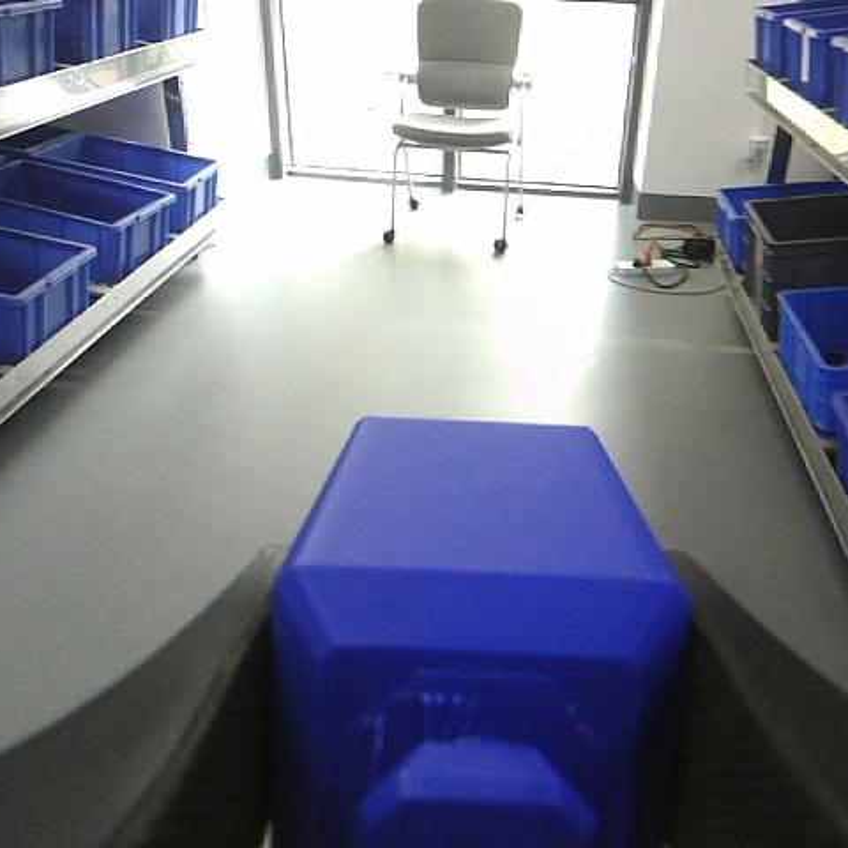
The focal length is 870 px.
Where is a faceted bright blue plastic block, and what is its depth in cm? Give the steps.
Position in the image: (483, 605)
Endpoints: (276, 633), (686, 633)
Size in the image = 686 - 276 = 410 px
True size ≈ 4.4 cm
Depth = focal length × true size / size in the image = 870 × 4.4 / 410 = 9.3 cm
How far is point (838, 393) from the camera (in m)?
1.560
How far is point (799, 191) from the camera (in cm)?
260.0
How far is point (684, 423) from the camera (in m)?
2.183
